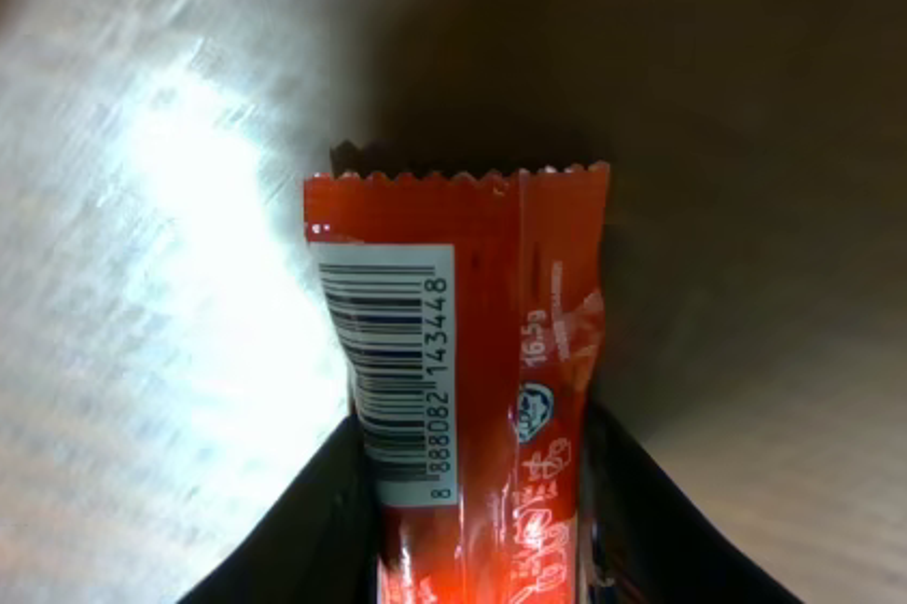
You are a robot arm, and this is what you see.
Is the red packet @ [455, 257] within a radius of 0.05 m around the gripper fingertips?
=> Yep
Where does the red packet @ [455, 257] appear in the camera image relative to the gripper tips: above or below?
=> Above
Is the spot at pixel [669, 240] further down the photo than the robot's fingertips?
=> Nope
